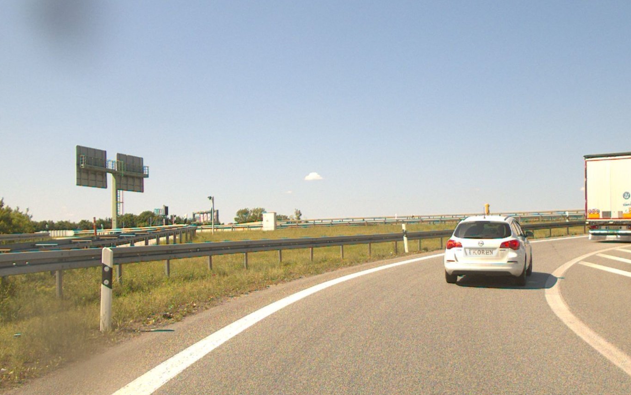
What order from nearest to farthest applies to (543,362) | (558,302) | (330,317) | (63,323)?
(543,362) < (63,323) < (330,317) < (558,302)

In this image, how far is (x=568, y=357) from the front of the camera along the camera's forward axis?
8482 millimetres

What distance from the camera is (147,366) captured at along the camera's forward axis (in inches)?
295

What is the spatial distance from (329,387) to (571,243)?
29.9 m

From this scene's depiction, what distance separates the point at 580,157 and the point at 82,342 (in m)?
31.1

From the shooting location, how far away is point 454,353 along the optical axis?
28.2ft

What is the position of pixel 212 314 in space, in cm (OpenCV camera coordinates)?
(-159, 170, 1151)

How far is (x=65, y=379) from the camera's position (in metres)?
6.93

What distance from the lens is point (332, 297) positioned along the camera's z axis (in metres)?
14.1

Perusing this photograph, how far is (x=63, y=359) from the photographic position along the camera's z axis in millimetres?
7579

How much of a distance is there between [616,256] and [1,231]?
3418cm

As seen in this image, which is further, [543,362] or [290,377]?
[543,362]

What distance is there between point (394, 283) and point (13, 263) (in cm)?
863

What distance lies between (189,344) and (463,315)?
491 cm

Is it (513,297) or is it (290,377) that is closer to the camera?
(290,377)

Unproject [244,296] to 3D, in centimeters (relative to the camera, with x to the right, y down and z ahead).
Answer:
(-134, 178, 1402)

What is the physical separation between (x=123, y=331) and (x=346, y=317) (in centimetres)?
349

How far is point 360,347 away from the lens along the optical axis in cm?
898

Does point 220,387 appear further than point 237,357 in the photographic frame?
No

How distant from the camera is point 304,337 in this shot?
9504mm

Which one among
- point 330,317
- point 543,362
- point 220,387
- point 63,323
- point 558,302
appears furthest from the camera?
point 558,302

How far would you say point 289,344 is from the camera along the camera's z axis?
9.04 m

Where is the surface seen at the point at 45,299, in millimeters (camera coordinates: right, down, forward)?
(-4333, 1555, 12082)
